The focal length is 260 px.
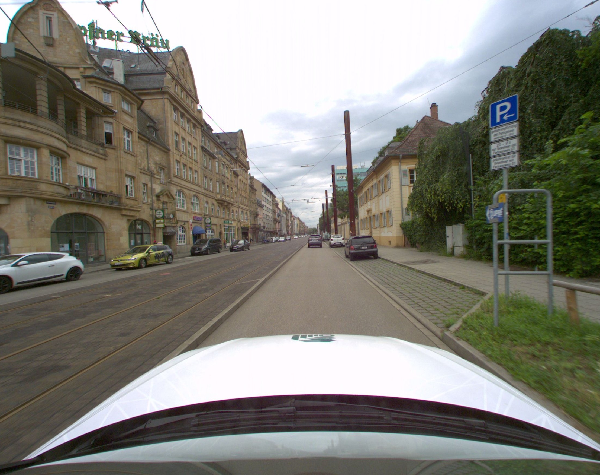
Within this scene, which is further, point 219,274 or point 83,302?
point 219,274

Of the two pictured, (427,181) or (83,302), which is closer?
(83,302)

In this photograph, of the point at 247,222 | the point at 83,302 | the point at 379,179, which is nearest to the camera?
the point at 83,302

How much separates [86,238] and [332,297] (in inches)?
993

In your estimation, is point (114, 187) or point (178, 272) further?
point (114, 187)

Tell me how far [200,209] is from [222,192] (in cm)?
805

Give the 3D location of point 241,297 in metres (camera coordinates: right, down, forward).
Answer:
(-1.36, 1.39, 6.25)

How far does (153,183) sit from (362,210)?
25.3 metres

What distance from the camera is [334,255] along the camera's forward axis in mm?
19877

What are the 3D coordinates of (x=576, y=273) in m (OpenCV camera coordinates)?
(6.83, 0.87, 6.23)

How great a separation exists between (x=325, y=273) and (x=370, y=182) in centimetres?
2117

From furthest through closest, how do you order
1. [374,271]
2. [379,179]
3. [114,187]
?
[379,179] → [114,187] → [374,271]

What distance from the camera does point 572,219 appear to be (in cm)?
623

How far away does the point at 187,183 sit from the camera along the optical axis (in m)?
35.7

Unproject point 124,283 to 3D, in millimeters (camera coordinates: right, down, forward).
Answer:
(-6247, 1631, 9695)

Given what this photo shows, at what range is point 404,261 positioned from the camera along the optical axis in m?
11.8

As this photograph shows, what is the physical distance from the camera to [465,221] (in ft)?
35.7

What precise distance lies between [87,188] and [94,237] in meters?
6.05

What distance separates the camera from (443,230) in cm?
1327

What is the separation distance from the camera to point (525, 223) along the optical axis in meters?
8.03

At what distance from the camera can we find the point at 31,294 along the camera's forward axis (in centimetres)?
890

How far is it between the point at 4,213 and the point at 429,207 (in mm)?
22934

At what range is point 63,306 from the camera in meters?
6.53
